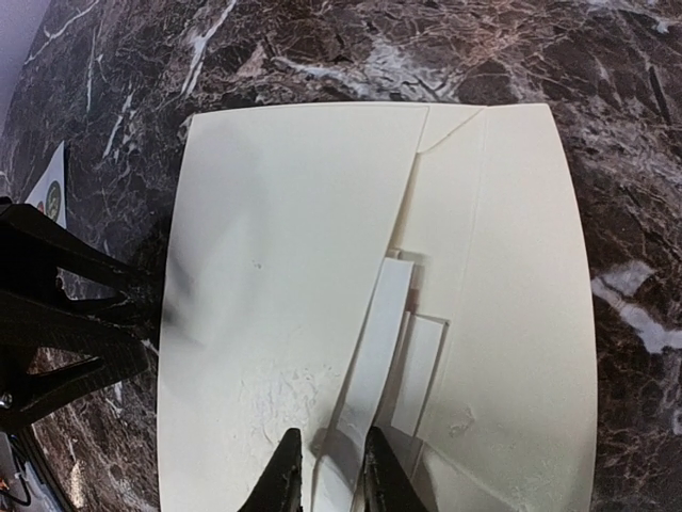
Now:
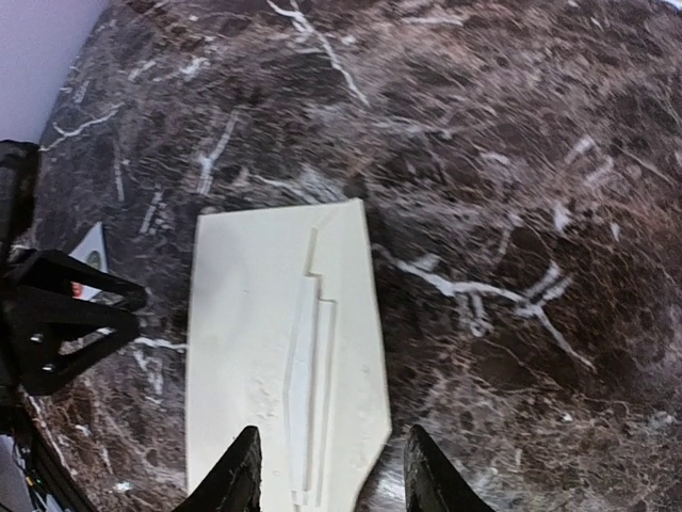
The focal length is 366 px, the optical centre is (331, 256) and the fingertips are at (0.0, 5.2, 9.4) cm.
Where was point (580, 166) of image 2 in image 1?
out of view
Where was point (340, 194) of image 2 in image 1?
[450, 97]
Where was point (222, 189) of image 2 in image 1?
[217, 82]
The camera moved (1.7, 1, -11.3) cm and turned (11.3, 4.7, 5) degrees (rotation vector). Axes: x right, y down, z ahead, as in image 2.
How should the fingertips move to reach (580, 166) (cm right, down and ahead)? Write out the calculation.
In image 1: out of view, so can't triangulate
Depth ≈ 15.8 cm
Right of the camera ≈ 13.1 cm
Down from the camera ≈ -4.7 cm
Offset = (right, down, depth) - fingertips = (13.1, -4.7, 15.8) - (0.0, 5.2, 9.4) = (13.1, -9.9, 6.4) cm
Between the fingers? no
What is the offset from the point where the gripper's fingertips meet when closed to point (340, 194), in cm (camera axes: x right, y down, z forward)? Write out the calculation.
In image 1: (450, 97)
Lens distortion: too large to triangulate
Depth ≈ 21.1 cm
Right of the camera = (x - centre x) * depth / focal length = (340 - 331) * 21.1 / 366 = 0.5 cm
Down from the camera = (y - centre y) * depth / focal length = (194 - 256) * 21.1 / 366 = -3.6 cm
Offset = (right, down, depth) - fingertips = (0.5, -3.6, 21.1) - (0.0, 5.2, 9.4) = (0.5, -8.8, 11.7) cm
Between the fingers? no
